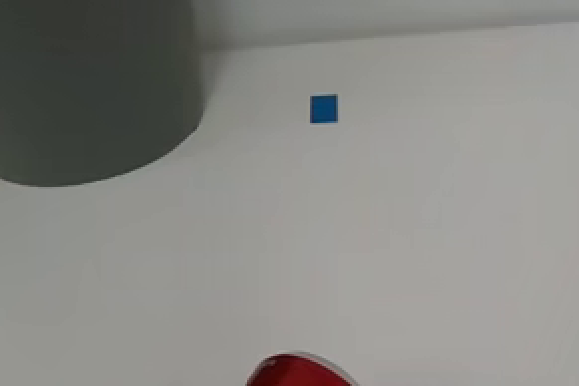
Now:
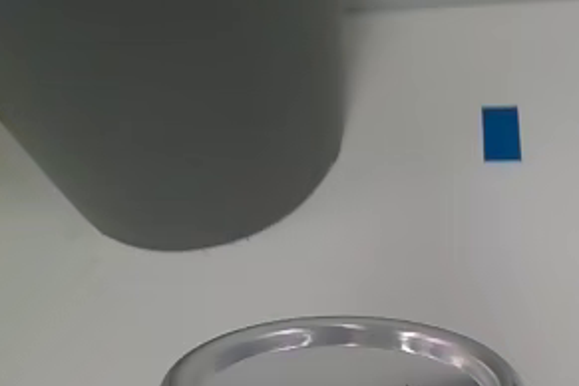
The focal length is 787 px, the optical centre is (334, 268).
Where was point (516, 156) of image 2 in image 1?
[334, 120]
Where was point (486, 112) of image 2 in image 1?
[314, 98]
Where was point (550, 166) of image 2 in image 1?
[358, 127]
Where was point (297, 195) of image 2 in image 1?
[161, 142]
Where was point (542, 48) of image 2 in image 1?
[357, 65]
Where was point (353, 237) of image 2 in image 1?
[205, 173]
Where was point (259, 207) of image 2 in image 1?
[129, 143]
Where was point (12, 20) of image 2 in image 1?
out of view
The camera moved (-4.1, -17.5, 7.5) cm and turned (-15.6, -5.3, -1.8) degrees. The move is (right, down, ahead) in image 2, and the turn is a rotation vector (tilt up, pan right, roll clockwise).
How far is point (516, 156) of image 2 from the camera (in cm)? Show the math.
Same point in image 1: (334, 120)
Lens distortion: small
Without the rotation = (334, 120) rotated by (15.6, 5.3, 1.8) degrees = (420, -120)
Shift in y = -120 − 156 = -276 px
Pixels from centre = -120 − 268 = -388 px
Depth = (focal length × move down − pixels from centre × move ahead) ÷ shift = (787 × (-17.5) − (-388) × 7.5) ÷ (-276) = (-13772.5 − (-2910)) ÷ (-276) = -10862.5 ÷ (-276) = 39.4 cm
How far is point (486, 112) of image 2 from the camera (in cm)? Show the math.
Same point in image 1: (314, 98)
Lens distortion: small
Without the rotation = (314, 98) rotated by (15.6, 5.3, 1.8) degrees = (399, -147)
Shift in y = -147 − 112 = -259 px
Pixels from centre = -147 − 268 = -415 px
Depth = (focal length × move down − pixels from centre × move ahead) ÷ shift = (787 × (-17.5) − (-415) × 7.5) ÷ (-259) = (-13772.5 − (-3112.5)) ÷ (-259) = -10660 ÷ (-259) = 41.2 cm
